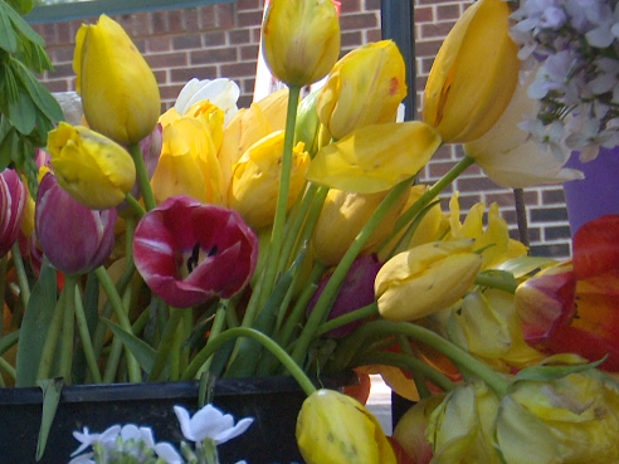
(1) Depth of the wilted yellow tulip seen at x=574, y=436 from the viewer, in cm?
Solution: 71.0 cm
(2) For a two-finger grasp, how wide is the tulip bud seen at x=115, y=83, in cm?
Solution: 3.5 cm
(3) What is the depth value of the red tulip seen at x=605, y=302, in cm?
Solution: 78.3 cm
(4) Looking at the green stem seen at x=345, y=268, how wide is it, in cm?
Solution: 0.6 cm
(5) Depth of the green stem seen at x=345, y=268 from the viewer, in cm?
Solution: 79.1 cm
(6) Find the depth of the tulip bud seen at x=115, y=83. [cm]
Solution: 75.7 cm
